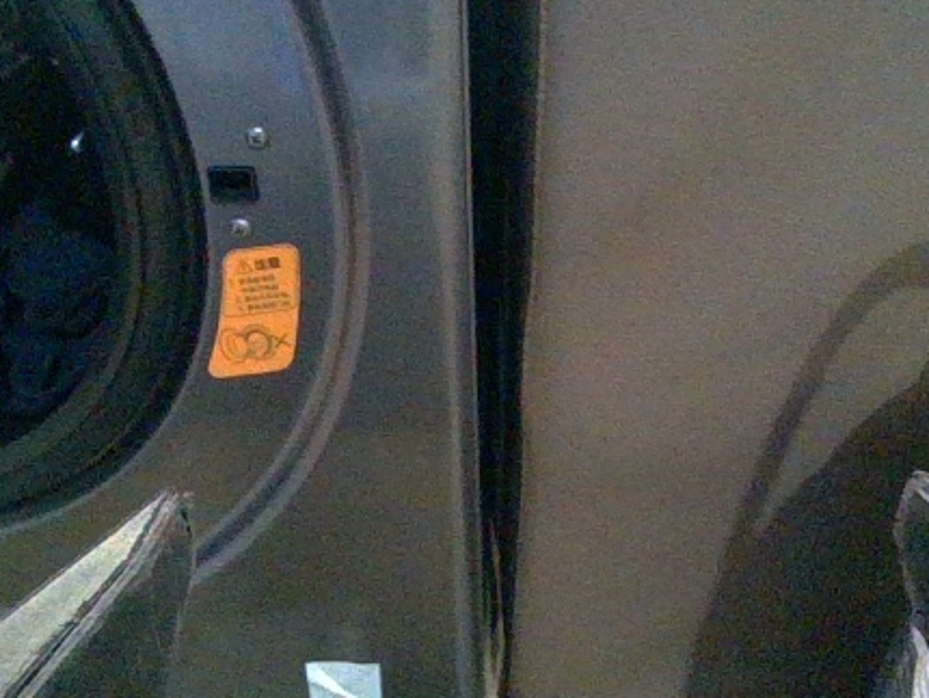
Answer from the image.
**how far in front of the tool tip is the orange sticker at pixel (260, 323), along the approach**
23.0 centimeters.

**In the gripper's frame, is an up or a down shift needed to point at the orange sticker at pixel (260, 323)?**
Down.

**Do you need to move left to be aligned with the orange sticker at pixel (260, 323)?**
Yes.

